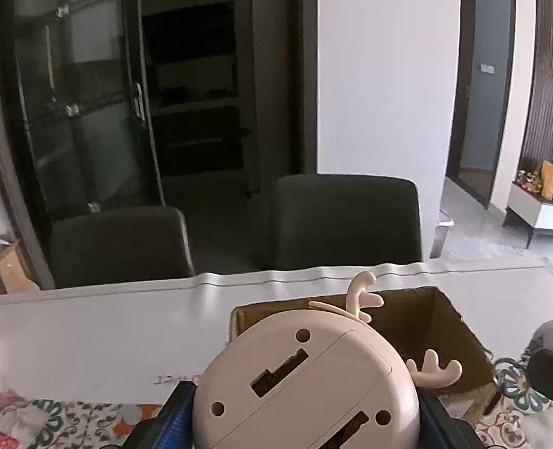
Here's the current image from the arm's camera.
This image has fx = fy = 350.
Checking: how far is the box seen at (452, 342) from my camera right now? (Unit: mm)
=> 326 millimetres
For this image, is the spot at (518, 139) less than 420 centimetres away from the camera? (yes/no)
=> Yes
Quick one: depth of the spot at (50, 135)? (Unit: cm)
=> 140.6 centimetres
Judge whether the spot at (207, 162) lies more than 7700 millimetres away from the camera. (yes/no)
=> No
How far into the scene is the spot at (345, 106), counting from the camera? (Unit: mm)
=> 1332 millimetres
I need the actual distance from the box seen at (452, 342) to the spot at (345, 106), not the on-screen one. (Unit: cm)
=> 117.8 centimetres
